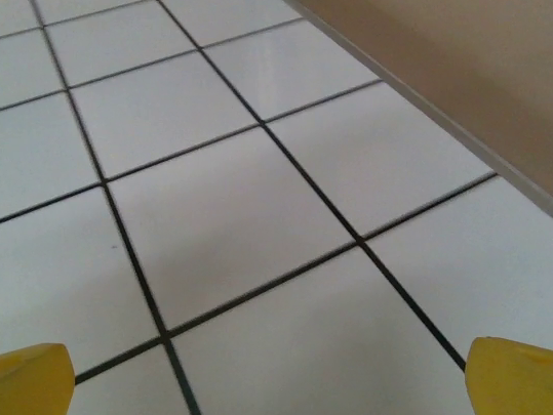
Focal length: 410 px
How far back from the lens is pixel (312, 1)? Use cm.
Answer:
Approximately 42.0 centimetres
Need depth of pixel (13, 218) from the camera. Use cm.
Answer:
Approximately 20.6 centimetres
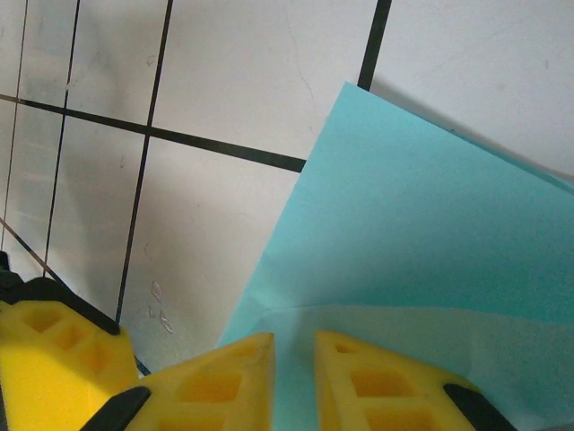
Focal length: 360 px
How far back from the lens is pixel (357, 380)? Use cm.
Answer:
Approximately 7.1 centimetres
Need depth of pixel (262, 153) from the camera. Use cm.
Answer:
Approximately 11.2 centimetres
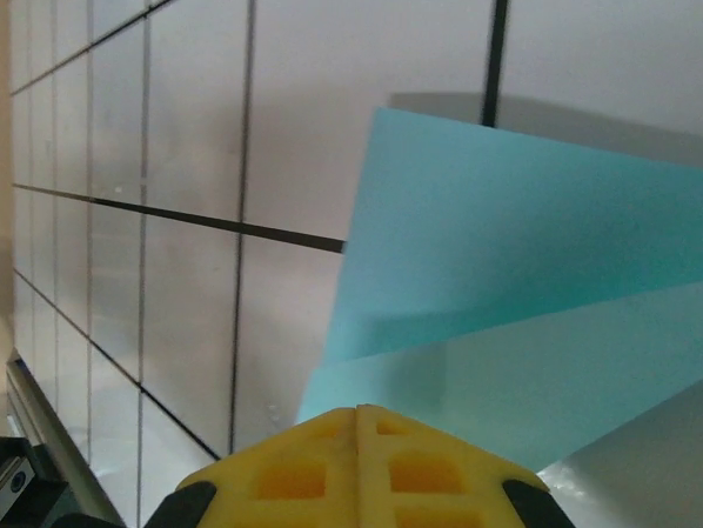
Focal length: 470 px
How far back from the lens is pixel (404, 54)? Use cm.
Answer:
Approximately 11.7 centimetres
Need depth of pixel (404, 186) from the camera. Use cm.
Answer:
Approximately 11.7 centimetres
